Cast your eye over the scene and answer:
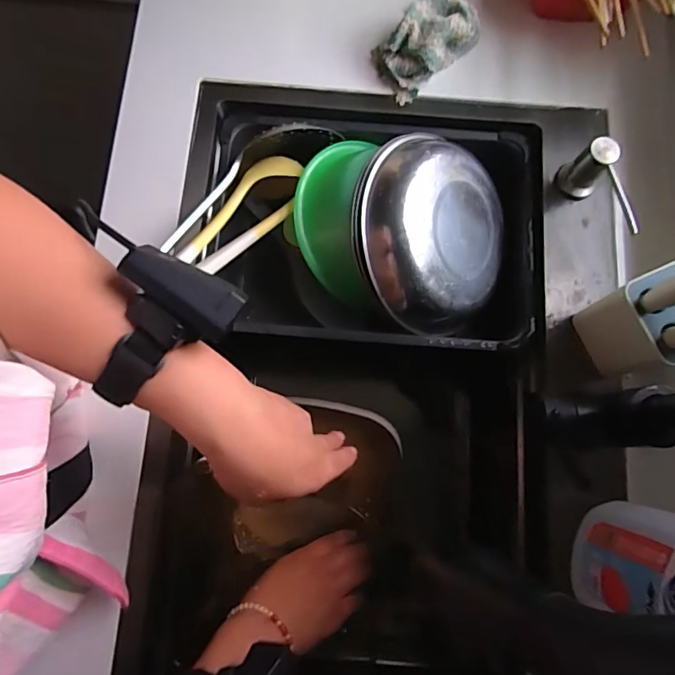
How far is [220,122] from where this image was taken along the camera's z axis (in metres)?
0.54

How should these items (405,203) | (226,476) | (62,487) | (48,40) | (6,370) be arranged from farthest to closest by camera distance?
(48,40) → (405,203) → (62,487) → (226,476) → (6,370)

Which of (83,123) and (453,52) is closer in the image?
(453,52)

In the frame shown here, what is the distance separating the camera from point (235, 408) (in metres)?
0.31

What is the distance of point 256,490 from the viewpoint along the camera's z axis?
334mm

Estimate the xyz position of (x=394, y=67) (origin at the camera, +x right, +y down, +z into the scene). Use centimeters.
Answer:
(6.2, -29.3, 52.8)

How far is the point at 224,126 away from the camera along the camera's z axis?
1.778 ft

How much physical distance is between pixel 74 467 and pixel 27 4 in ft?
2.14

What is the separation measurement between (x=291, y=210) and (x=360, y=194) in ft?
0.27

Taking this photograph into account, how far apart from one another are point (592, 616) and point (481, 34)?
0.60 m

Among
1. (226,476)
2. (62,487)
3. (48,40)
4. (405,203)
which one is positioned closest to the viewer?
(226,476)

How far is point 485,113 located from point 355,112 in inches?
5.69

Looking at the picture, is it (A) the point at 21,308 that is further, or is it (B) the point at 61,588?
(B) the point at 61,588

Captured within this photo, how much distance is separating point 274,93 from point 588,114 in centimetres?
34.9

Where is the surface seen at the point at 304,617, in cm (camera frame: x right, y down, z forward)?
(-3.1, 26.3, 45.6)

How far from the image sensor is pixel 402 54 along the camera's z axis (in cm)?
52.0

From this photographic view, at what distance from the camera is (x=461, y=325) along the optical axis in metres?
0.53

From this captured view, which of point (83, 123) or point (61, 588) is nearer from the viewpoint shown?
point (61, 588)

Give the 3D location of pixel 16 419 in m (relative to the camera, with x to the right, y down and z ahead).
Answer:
(-0.165, 0.042, 0.250)

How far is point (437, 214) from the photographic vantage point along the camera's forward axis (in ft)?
1.54

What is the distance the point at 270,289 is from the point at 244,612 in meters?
0.41

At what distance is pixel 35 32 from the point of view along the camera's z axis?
678 mm

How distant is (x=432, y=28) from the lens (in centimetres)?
50.2
